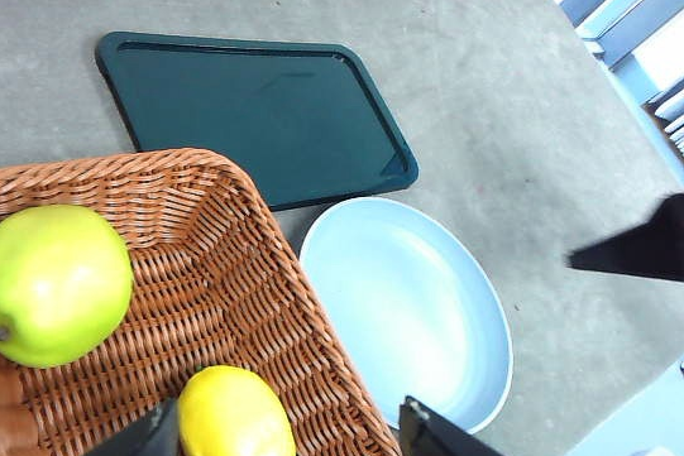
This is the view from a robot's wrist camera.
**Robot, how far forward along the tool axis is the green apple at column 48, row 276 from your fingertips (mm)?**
About 128 millimeters, forward only.

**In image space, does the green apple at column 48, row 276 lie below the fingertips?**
No.

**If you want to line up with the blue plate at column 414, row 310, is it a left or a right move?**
That's right.

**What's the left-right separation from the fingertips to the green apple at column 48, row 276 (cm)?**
About 10.7 centimeters to the left, I think.

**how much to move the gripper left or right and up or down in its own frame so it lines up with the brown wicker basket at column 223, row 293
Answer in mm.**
The alignment correction needed for the brown wicker basket at column 223, row 293 in the gripper frame is 44 millimeters to the left and 54 millimeters down.

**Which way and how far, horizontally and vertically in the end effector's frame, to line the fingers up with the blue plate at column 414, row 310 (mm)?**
The alignment correction needed for the blue plate at column 414, row 310 in the gripper's own frame is 102 millimeters to the right and 101 millimeters down.

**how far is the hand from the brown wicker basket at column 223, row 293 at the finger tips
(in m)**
About 0.246 meters from the brown wicker basket at column 223, row 293.

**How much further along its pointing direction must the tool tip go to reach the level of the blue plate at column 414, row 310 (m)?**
It's 0.328 meters.

